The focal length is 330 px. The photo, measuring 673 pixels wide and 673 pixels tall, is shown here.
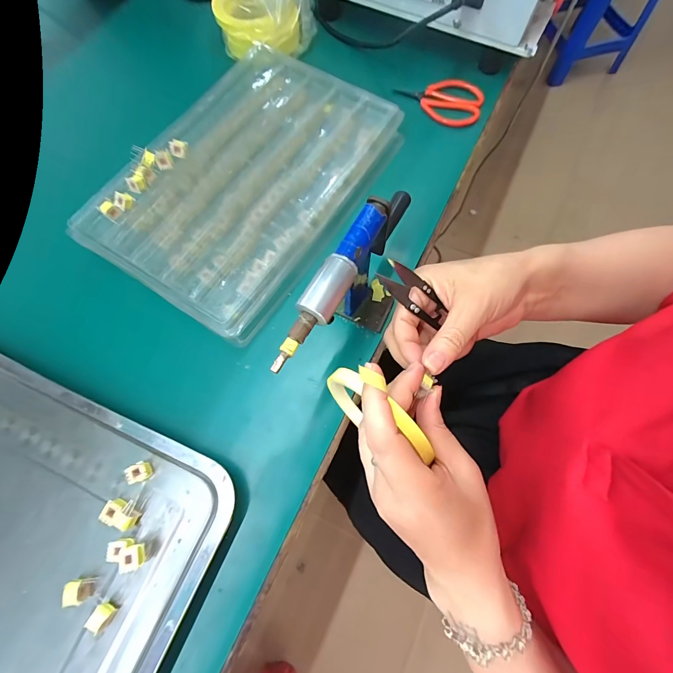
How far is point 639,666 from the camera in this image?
0.506ft

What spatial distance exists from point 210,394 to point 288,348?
163mm

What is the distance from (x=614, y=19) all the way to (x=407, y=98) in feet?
5.170

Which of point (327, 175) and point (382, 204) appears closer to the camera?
point (382, 204)

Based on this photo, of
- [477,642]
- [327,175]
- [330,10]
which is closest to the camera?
[477,642]

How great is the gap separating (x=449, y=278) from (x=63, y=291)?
355 mm

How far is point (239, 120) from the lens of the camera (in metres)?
0.405

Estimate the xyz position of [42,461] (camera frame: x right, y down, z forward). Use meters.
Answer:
(-0.264, 0.112, 0.300)

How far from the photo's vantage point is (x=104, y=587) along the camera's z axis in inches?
10.55

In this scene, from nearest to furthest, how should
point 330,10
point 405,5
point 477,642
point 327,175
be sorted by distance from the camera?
point 477,642, point 327,175, point 405,5, point 330,10

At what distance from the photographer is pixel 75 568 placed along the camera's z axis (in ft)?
0.893

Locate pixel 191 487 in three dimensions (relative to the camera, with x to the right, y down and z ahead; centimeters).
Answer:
(-12.6, 13.1, 29.0)

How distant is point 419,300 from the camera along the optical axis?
0.252 m

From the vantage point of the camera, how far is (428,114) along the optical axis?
1.415 ft

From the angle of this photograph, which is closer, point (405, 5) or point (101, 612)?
point (101, 612)

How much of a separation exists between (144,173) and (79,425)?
0.847 ft

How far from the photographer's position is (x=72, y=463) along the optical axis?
0.985 ft

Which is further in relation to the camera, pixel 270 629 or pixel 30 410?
pixel 270 629

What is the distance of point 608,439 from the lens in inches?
7.69

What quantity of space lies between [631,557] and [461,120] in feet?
1.514

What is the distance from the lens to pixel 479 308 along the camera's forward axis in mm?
231

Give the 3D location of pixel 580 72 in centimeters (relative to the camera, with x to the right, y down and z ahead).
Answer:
(98.7, -106.5, 134.8)

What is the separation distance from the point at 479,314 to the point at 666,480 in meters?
0.127
